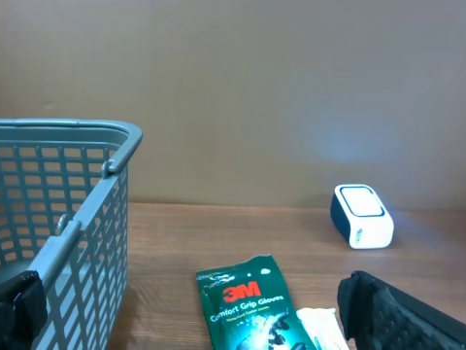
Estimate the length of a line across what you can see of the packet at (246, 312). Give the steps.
True size ≈ 12.6 cm
Edges: (207, 323), (291, 301)
Size in the image = √((291 - 207)² + (323 - 301)²) = 87 px
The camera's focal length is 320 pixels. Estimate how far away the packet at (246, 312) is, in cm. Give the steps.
Depth = focal length · true size / size in the image = 320 · 12.6 / 87 = 46.3 cm
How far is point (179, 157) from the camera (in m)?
0.742
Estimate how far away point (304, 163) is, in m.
0.727
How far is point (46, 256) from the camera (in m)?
0.191
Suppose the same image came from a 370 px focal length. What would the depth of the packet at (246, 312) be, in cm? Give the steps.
Depth = focal length · true size / size in the image = 370 · 12.6 / 87 = 53.6 cm
